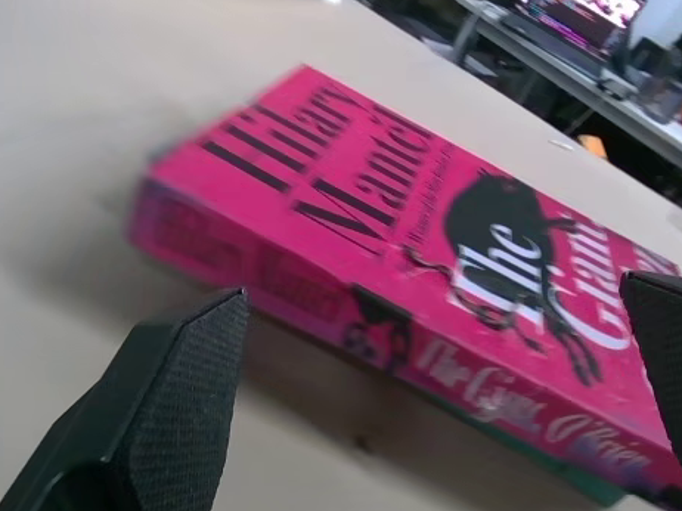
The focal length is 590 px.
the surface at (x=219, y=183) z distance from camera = 188 mm
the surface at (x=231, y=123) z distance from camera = 224 mm
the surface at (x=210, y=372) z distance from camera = 88 mm
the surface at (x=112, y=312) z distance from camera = 198 mm
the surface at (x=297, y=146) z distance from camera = 231 mm
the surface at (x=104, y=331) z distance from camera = 191 mm
